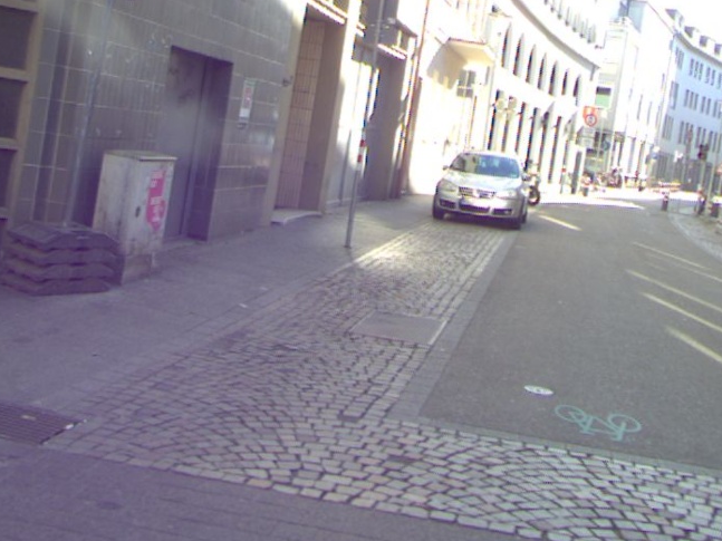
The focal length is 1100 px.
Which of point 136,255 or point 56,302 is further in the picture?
point 136,255

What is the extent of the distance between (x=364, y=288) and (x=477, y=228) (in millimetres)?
10577

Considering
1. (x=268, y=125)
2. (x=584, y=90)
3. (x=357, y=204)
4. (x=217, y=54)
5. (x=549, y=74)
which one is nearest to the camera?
(x=217, y=54)

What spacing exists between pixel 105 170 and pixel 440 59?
20.7 metres

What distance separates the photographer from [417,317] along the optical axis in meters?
9.93

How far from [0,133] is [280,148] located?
6.53 meters

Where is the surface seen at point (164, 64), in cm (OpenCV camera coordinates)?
(-179, -179, 977)

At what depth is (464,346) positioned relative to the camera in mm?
8698

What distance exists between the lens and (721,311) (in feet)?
44.6

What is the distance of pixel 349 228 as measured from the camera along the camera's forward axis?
673 inches

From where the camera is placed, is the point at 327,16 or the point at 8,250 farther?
the point at 327,16

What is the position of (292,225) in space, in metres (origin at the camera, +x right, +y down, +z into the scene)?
(-0.99, -0.62, 15.74)

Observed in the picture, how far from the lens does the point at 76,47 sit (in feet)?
26.9

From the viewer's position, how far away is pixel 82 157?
8.03 meters

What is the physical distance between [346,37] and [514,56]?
33097 mm

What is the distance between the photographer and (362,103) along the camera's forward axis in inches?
844

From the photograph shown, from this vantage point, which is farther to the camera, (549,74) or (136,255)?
(549,74)

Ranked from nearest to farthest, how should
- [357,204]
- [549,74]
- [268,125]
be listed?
[268,125] < [357,204] < [549,74]

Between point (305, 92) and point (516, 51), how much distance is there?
110ft

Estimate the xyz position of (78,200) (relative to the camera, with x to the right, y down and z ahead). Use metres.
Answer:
(-2.16, -0.51, 8.30)

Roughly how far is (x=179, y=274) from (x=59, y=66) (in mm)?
2376

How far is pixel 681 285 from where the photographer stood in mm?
15997

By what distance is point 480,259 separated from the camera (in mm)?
15555
